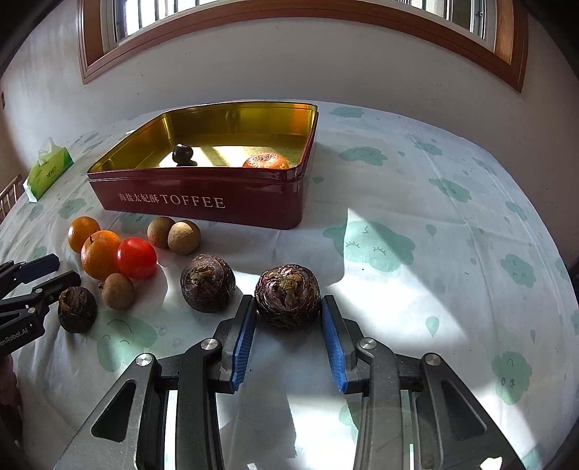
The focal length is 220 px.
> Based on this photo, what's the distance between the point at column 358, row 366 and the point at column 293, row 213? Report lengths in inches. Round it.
approx. 5 inches
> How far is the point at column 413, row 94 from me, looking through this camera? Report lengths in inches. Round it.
approx. 16 inches
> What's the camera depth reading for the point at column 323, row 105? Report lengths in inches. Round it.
approx. 15 inches
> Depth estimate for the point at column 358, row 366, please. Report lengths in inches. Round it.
approx. 3 inches
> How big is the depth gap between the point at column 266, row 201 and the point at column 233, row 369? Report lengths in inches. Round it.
approx. 3 inches
